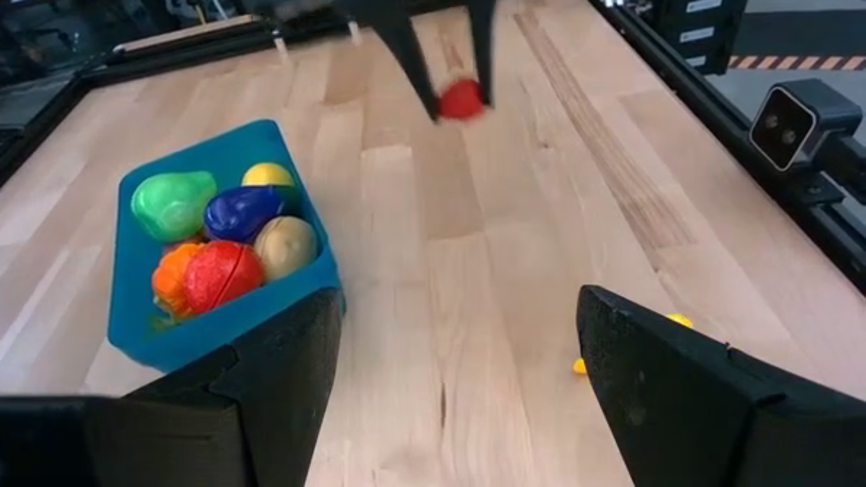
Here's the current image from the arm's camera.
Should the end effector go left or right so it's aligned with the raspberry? right
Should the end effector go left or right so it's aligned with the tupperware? left
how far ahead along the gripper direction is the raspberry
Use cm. 15.0
